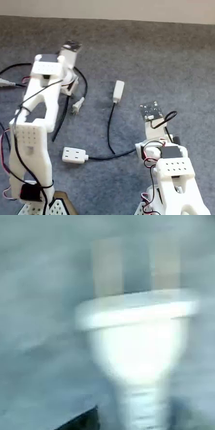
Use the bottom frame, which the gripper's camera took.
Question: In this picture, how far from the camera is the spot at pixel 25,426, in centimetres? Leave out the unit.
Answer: 10.6

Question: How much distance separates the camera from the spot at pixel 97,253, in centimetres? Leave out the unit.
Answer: 9.6

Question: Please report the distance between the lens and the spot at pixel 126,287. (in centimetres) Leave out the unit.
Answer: 9.5

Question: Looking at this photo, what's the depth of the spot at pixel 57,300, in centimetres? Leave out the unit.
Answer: 9.7

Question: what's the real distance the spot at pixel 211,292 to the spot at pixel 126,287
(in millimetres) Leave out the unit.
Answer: 18

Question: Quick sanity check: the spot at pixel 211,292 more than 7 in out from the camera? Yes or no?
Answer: No

